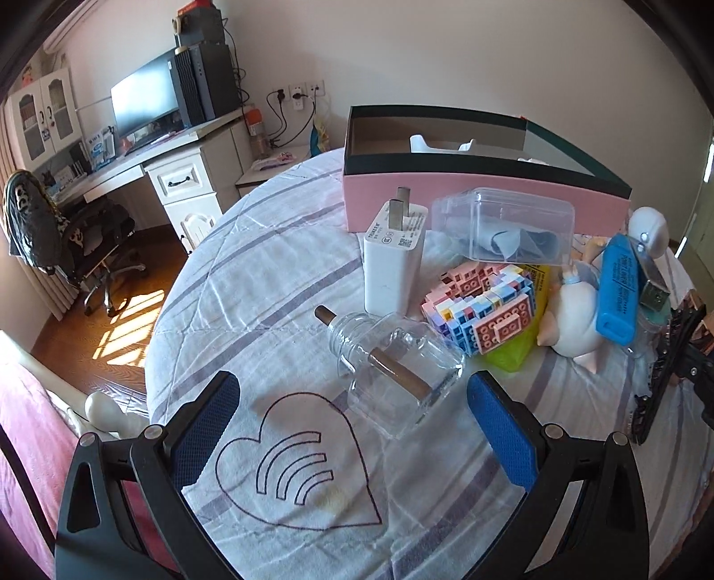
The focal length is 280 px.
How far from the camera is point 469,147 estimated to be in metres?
0.177

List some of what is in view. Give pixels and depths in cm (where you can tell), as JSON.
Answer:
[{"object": "studded pastel brick block", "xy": [482, 307], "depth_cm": 10.0}, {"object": "white charger", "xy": [393, 263], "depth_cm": 11.7}, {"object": "clear plastic case", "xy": [513, 222]}, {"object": "clear glass bottle", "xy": [393, 370]}]

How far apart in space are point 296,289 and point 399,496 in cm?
12.1

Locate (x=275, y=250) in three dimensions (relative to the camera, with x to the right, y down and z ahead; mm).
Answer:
(-53, -30, 186)

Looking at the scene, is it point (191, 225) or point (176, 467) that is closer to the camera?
point (176, 467)

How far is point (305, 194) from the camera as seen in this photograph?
0.799 ft

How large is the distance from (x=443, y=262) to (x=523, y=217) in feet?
0.231

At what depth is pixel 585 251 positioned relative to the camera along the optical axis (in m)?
0.126

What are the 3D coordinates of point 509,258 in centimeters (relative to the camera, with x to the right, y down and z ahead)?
(7.0, -1.6, 10.7)

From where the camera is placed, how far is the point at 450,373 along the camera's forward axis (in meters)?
0.097

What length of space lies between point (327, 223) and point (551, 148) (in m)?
0.330

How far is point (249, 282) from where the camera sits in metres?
0.166

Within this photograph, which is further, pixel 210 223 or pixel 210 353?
pixel 210 223

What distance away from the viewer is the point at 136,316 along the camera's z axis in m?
1.155

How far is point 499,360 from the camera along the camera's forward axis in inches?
4.39

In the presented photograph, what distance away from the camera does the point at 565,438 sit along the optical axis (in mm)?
55

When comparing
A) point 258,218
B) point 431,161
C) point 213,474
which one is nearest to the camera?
point 213,474

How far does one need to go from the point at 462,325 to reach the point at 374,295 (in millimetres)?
48
